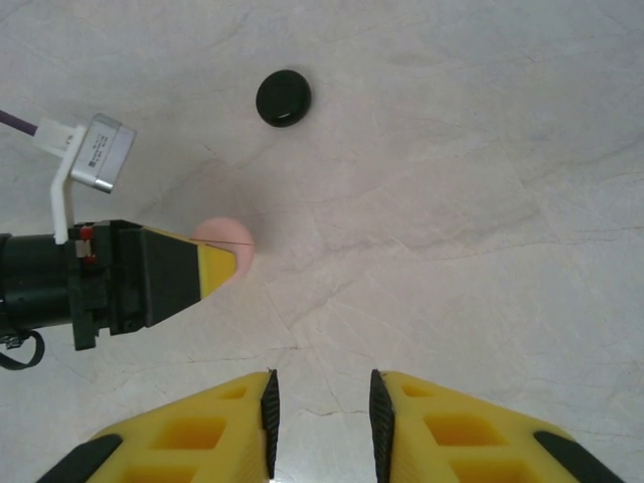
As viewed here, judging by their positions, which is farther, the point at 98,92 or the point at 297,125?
the point at 98,92

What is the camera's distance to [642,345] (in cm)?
23.9

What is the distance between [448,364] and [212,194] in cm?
24.2

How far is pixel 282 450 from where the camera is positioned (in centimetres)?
29.9

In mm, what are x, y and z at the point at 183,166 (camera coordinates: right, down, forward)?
(-127, -73, 377)

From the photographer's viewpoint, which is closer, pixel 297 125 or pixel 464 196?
pixel 464 196

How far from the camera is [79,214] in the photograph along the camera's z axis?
0.411 meters

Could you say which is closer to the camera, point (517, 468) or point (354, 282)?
point (517, 468)

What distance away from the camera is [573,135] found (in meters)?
0.270

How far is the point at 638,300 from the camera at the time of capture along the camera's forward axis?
0.243 m

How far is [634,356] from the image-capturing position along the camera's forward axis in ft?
0.784

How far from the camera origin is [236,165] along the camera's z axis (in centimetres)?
35.7

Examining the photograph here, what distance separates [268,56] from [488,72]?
193 mm

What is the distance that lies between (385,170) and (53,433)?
1.291 feet

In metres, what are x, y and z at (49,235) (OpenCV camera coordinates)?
(-0.156, -0.004, 0.228)

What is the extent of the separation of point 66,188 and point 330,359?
0.682 ft

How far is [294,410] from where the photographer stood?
0.302 meters
